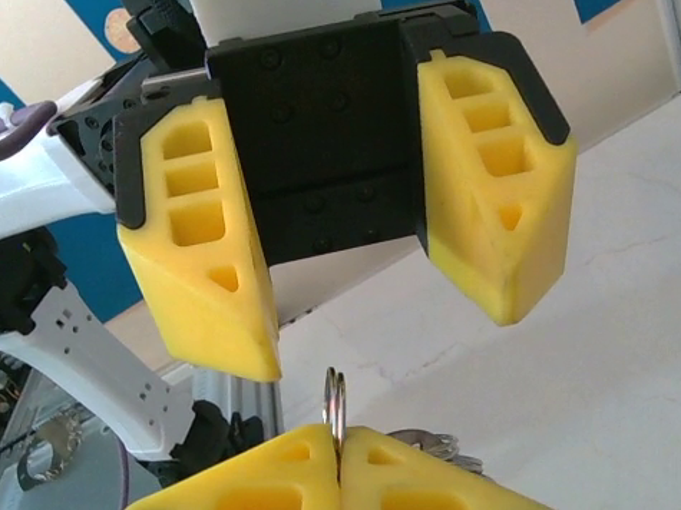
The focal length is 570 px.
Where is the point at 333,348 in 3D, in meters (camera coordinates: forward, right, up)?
(0.741, -0.010, -0.123)

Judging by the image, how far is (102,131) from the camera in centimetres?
25.1

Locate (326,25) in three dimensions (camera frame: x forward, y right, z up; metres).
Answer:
(0.150, -0.004, 0.062)

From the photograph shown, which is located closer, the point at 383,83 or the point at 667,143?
the point at 383,83

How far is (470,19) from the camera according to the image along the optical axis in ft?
0.468

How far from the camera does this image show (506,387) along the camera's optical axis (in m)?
0.563

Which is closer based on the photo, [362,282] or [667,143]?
[667,143]

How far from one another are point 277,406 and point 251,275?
657 mm

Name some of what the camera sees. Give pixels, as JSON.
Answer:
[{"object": "small silver split ring", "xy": [336, 398]}]

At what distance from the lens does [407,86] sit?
147mm

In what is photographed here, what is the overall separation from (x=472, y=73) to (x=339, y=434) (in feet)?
0.288

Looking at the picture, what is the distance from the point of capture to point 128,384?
0.499 meters

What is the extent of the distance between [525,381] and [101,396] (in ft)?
1.295

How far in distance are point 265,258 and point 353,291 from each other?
0.635 m

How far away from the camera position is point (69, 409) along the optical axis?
3.176 ft

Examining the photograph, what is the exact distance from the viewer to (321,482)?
0.072 m

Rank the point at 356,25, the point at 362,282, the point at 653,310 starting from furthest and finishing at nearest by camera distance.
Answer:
the point at 362,282
the point at 653,310
the point at 356,25

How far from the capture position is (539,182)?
0.356ft
